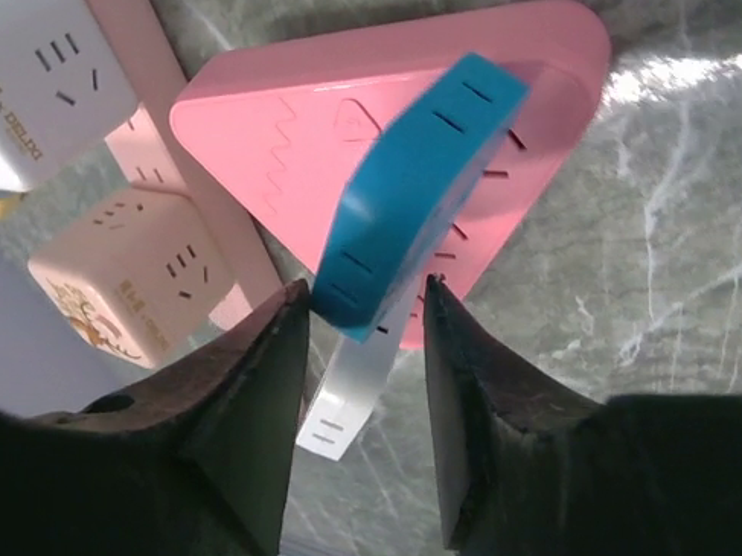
<question>Estimate depth: the white cube at <9, 78>.</question>
<answer>Approximately 19.1 centimetres</answer>
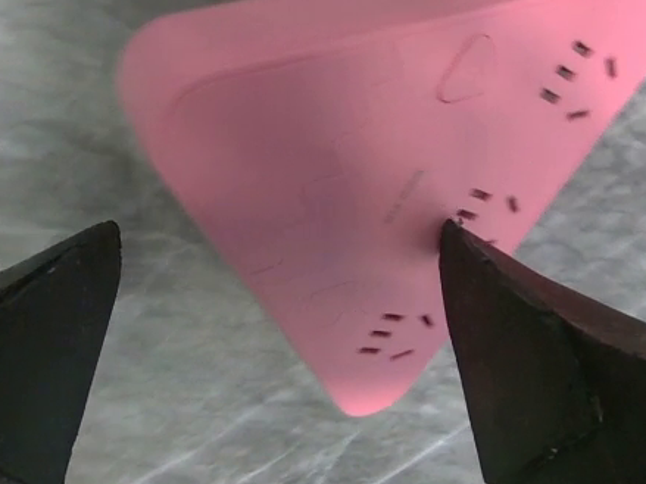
<question>Estimate depth: the pink triangular socket block at <403, 186>.</question>
<answer>Approximately 13.2 centimetres</answer>
